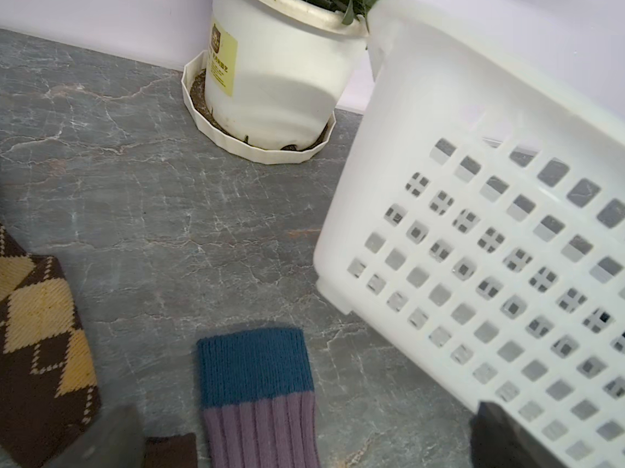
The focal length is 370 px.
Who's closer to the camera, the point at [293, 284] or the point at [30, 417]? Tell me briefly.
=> The point at [30, 417] is closer.
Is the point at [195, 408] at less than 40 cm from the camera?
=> Yep.
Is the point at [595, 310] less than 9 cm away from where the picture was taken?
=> Nope.
